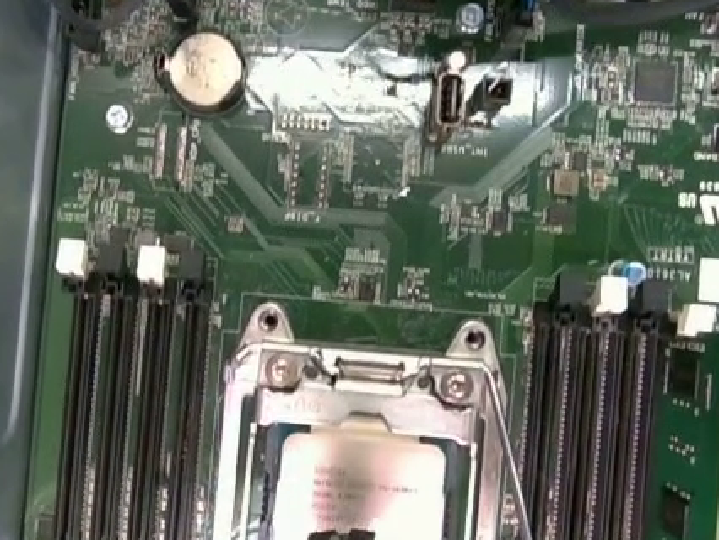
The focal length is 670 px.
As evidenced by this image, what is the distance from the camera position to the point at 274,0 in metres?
0.190

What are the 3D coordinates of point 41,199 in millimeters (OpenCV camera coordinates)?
(-88, -19, 178)

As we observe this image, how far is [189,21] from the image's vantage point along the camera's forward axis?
188mm

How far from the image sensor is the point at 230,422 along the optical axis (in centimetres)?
18.1

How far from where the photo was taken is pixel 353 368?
0.180 meters

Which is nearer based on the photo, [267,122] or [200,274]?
[200,274]

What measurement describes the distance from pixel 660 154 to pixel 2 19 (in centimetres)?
17.6

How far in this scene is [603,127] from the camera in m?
0.194

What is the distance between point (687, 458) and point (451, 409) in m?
0.058

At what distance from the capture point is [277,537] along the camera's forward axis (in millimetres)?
175

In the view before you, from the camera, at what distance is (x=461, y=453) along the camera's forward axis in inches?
7.14

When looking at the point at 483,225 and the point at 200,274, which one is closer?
the point at 200,274

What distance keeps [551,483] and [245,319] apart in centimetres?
9.5

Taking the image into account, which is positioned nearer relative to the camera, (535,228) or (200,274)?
(200,274)

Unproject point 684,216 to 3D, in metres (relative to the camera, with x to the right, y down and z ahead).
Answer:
(0.090, -0.015, 0.194)

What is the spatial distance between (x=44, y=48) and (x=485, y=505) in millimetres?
173

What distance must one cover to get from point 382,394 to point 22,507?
0.106m

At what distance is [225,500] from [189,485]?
0.035ft

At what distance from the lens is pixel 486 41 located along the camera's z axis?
19.3 cm

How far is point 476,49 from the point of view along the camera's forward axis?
19.3cm

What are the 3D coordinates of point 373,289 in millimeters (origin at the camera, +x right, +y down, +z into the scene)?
(4, 5, 187)
